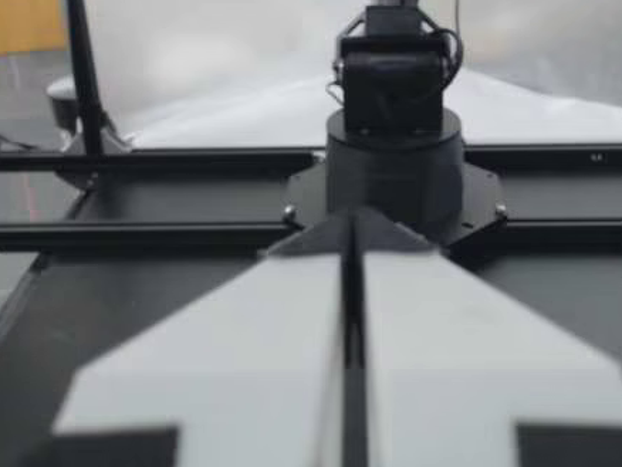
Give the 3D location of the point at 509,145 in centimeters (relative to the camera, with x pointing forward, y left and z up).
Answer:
(97.9, -21.5, 9.6)

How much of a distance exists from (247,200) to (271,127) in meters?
0.220

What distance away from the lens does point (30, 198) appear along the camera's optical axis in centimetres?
103.7

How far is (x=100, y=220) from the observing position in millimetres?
886

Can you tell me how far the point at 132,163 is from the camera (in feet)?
3.266

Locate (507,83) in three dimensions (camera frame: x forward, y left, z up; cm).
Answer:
(123.2, -26.9, 20.6)

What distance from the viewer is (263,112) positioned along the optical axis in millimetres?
1159

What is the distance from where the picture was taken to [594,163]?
96.7cm

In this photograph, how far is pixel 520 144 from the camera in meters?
0.982

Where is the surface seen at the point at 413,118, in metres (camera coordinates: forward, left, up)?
(0.736, -0.084, 0.094)

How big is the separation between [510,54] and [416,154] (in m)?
0.537

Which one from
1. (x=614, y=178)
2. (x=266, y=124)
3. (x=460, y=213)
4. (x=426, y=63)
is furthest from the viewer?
(x=266, y=124)

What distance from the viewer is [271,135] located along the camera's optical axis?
1.089 metres

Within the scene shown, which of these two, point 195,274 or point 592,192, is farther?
point 592,192

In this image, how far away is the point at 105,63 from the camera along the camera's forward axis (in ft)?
3.669

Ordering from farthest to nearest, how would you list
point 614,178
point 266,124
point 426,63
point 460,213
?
point 266,124 → point 614,178 → point 460,213 → point 426,63

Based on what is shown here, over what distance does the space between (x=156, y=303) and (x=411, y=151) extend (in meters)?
0.240

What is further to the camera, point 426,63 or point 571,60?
point 571,60

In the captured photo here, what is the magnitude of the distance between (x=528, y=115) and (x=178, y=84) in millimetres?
445

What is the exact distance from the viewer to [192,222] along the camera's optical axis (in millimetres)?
834

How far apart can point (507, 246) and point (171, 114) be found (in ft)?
1.770

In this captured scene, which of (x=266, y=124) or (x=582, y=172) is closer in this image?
(x=582, y=172)

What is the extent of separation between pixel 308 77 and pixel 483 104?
0.234 metres
